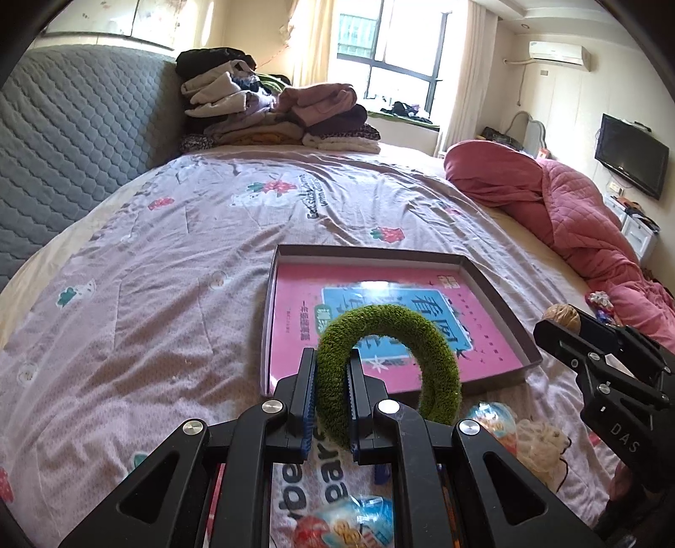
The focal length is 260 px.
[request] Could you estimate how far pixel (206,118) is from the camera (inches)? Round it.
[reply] It's roughly 37 inches from the lens.
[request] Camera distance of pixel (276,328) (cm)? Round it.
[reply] Roughly 27 centimeters.
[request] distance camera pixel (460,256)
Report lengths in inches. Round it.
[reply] 16 inches or so.
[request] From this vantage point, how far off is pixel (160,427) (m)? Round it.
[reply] Close to 0.16 meters.
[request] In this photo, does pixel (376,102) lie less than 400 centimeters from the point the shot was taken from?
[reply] Yes.
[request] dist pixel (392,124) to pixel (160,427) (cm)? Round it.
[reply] 312 centimeters or so.
